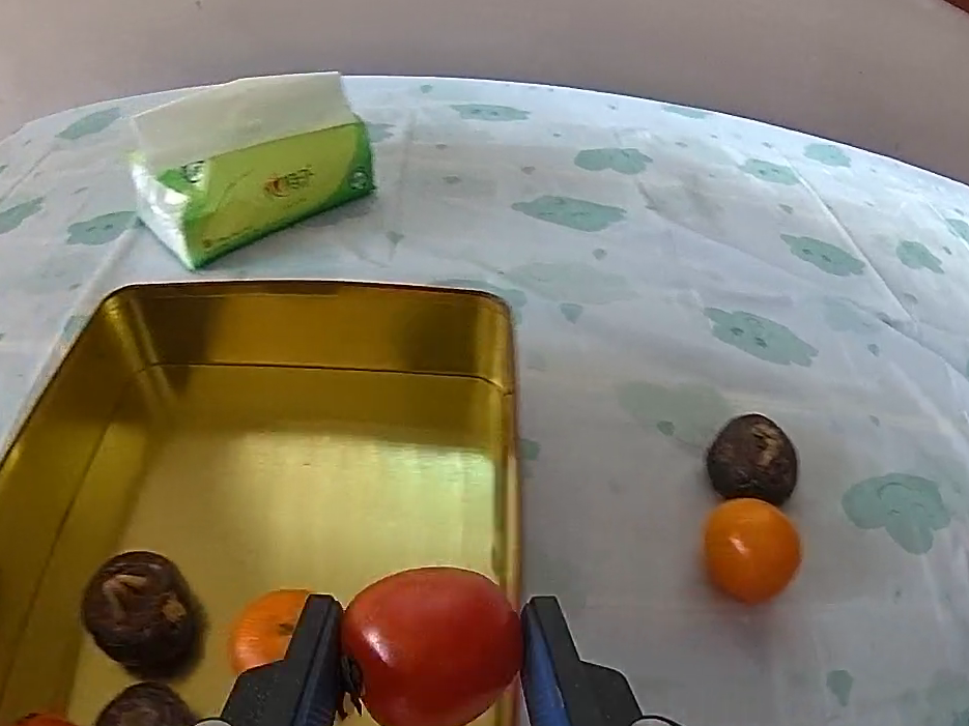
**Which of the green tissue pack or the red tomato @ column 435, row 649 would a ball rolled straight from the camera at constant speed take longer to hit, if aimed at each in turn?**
the green tissue pack

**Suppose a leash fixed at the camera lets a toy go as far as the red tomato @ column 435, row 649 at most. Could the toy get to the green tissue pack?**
no

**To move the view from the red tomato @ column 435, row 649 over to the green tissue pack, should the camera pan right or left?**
left

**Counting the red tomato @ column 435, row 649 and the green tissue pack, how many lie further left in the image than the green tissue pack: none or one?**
none

